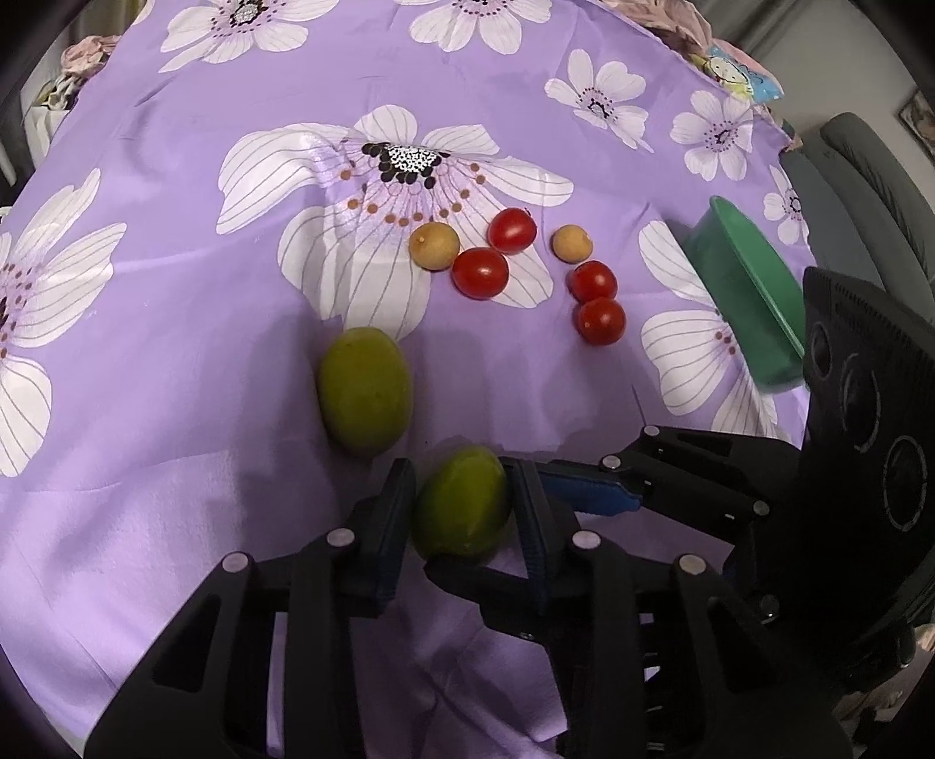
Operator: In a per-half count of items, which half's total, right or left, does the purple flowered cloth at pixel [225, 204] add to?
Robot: left
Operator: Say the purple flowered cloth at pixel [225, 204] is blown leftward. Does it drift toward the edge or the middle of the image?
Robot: the edge
